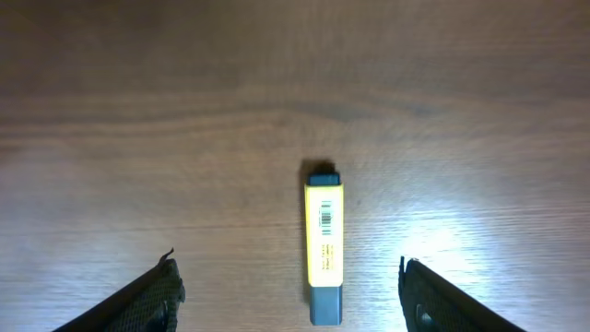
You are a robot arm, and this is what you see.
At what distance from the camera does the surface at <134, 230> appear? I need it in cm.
22.8 cm
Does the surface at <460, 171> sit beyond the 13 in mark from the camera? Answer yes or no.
No
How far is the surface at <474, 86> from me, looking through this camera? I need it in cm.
19.2 cm
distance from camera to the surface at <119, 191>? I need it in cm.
22.1 cm
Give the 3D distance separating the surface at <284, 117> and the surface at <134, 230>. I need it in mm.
144 mm
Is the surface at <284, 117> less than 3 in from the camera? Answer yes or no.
No
